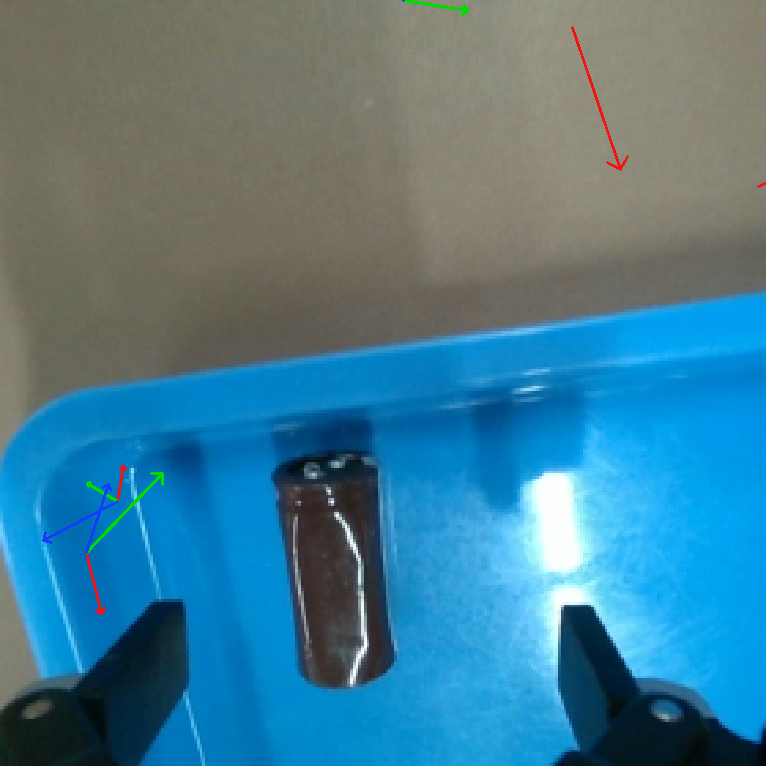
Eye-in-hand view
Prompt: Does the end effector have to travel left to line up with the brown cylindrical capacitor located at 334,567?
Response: Yes

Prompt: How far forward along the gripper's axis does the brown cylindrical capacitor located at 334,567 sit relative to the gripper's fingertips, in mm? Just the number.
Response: 6

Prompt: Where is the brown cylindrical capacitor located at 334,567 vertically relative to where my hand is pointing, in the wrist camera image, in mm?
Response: up 17

